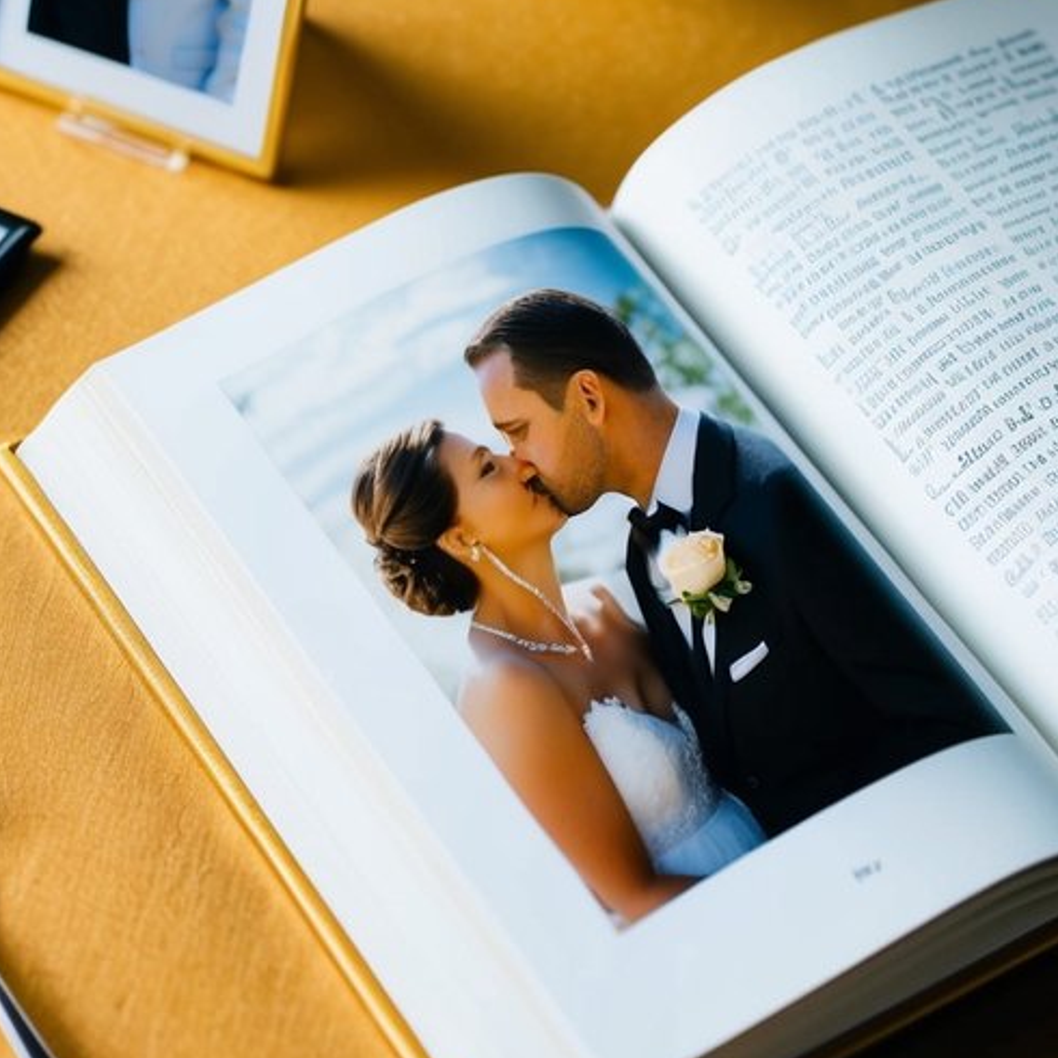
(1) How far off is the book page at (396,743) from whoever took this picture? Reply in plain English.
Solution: Estimated at 0.925 meters.
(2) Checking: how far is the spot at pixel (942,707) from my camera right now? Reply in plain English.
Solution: That's 0.939 meters.
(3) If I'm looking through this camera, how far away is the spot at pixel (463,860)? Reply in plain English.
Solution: That's 0.907 meters.
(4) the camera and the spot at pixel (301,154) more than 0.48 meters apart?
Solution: Yes
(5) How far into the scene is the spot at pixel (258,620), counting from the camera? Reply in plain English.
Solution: Maybe 0.956 meters.
